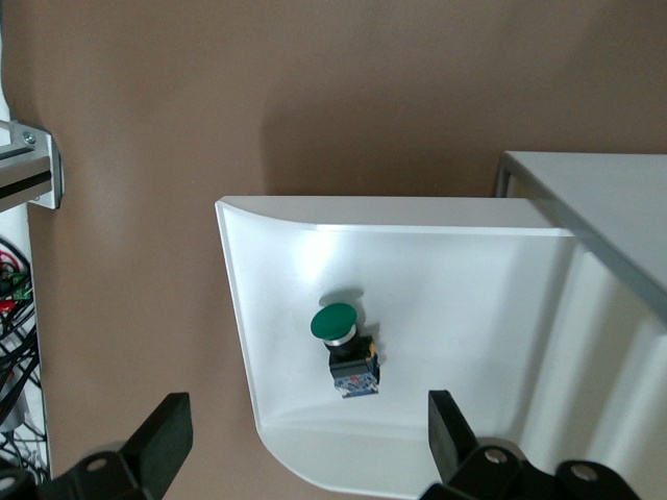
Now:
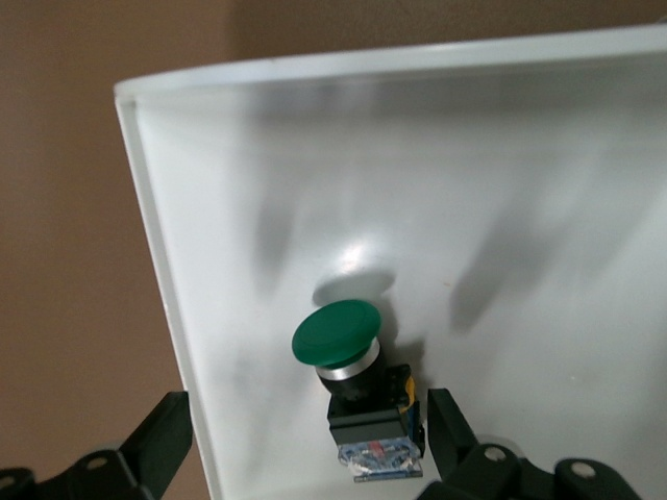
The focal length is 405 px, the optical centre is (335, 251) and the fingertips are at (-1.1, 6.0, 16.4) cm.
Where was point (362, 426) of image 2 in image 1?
[347, 368]
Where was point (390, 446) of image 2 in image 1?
[361, 378]
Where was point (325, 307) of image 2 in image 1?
[327, 308]
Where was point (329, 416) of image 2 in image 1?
[330, 363]
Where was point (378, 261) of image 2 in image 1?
[356, 284]
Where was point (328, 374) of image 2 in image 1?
[329, 342]
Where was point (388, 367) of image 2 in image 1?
[360, 337]
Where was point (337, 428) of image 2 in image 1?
[333, 370]
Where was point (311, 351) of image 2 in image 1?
[320, 332]
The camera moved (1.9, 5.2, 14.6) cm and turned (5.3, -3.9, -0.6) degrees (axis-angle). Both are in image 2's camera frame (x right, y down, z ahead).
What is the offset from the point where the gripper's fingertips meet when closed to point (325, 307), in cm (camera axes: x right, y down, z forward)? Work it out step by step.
In image 1: (327, 308)
Lens distortion: small
With the camera's turn undone = (327, 308) rotated by (-5.3, 3.9, 0.6) degrees = (354, 347)
Shift in y = 347 - 307 = 40 px
Pixels from centre = 347 - 251 = 96 px
Depth = (focal length * move down - pixels from centre * move ahead) / shift = (405 * 5.2 - 96 * 14.6) / 40 = (2106 - 1401.6) / 40 = 704.4 / 40 = 17.6 cm
Right of the camera = (x - centre x) * depth / focal length = (325 - 335) * 17.6 / 405 = -0.4 cm
Down from the camera = (y - centre y) * depth / focal length = (307 - 251) * 17.6 / 405 = 2.4 cm
From the fingertips = (right, down, depth) - fingertips = (-0.4, 2.4, 17.6) - (-1.1, 6.0, 16.4) = (0.7, -3.6, 1.2) cm
Between the fingers? no
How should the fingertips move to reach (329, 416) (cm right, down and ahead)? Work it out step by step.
In image 1: (330, 363)
Lens distortion: small
With the camera's turn undone = (330, 363) rotated by (-5.3, 3.9, 0.6) degrees = (356, 405)
Shift in x = 356 - 329 = 27 px
Pixels from centre = 356 - 335 = 21 px
Depth = (focal length * move right - pixels from centre * move ahead) / shift = (405 * 1.9 - 21 * 14.6) / 27 = (769.5 - 306.6) / 27 = 462.9 / 27 = 17.1 cm
Right of the camera = (x - centre x) * depth / focal length = (329 - 335) * 17.1 / 405 = -0.3 cm
Down from the camera = (y - centre y) * depth / focal length = (416 - 251) * 17.1 / 405 = 7.0 cm
From the fingertips = (right, down, depth) - fingertips = (-0.3, 7.0, 17.1) - (-1.1, 6.0, 16.4) = (0.8, 1.0, 0.7) cm
Between the fingers? maybe
